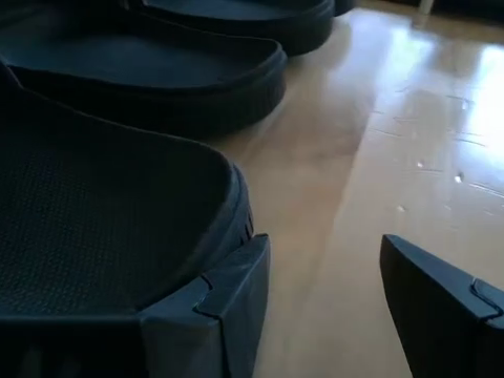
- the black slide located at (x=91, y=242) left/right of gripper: left
